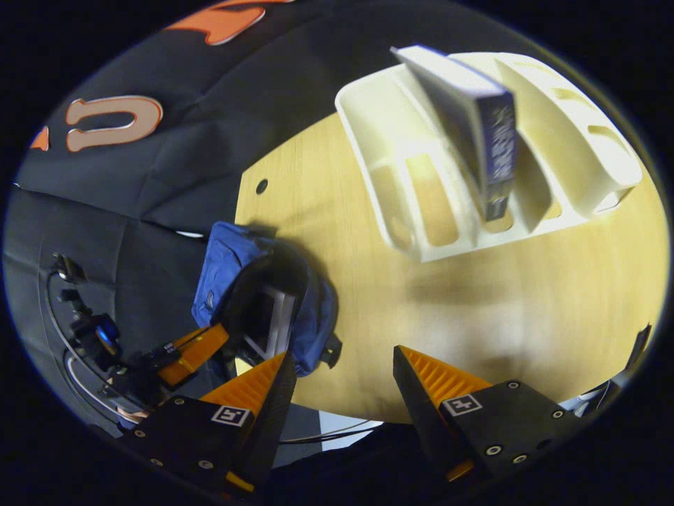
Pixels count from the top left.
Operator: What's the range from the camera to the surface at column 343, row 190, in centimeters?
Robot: 44.4 centimeters.
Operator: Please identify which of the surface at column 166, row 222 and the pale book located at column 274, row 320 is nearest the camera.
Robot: The pale book located at column 274, row 320.
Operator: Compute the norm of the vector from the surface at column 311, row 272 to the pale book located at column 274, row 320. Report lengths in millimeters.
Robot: 113 millimeters.
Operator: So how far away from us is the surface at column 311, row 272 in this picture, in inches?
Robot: 15.2 inches.
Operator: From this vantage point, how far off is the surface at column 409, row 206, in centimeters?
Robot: 33.2 centimeters.
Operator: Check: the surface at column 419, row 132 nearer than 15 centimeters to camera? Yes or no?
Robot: No.
